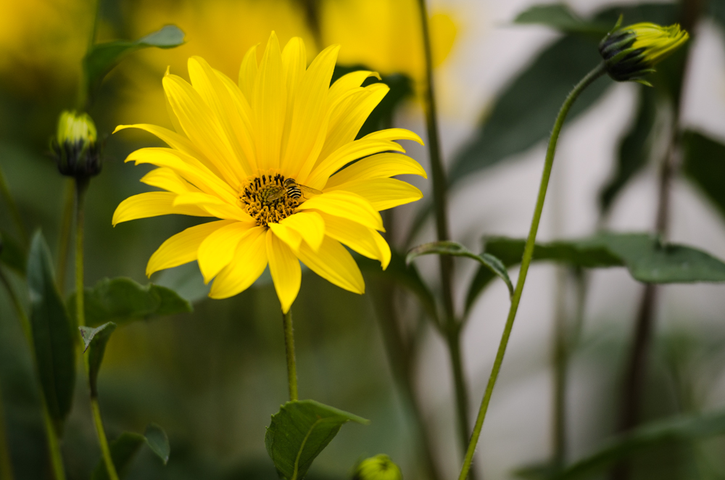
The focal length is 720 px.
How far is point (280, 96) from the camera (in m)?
0.194
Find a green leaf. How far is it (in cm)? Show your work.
Position in the image: (50, 333)
Opposite edges: (35, 233), (61, 430)
Span in pixels = sqrt((61 - 35)^2 + (430 - 233)^2) = 199 px
True span: about 5.7 cm
Depth = focal length * true span / span in pixels = 720 * 5.7 / 199 = 20.6 cm
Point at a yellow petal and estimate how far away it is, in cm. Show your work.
Position in the image: (269, 106)
Opposite edges: (267, 168), (272, 32)
Span in pixels = sqrt((272 - 267)^2 + (168 - 32)^2) = 136 px
True span: about 3.7 cm
Depth = focal length * true span / span in pixels = 720 * 3.7 / 136 = 19.6 cm
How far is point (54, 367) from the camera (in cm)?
20.5
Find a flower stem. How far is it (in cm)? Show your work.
Position in the image: (290, 355)
Opposite edges: (287, 310), (293, 401)
Span in pixels = sqrt((293 - 287)^2 + (401 - 310)^2) = 91 px
True span: about 2.2 cm
Depth = focal length * true span / span in pixels = 720 * 2.2 / 91 = 17.4 cm
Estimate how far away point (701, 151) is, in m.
0.301
